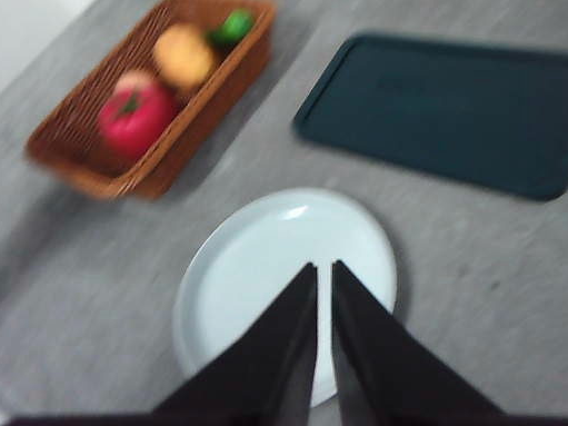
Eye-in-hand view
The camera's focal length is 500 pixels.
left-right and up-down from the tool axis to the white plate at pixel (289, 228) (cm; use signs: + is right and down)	-3, 15
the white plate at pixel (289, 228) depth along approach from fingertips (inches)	12
